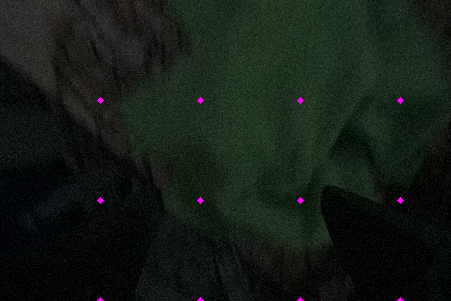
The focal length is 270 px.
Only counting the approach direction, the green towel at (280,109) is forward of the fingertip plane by 6.2 cm.
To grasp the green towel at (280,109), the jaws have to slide right.
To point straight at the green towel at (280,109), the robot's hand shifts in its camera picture up.
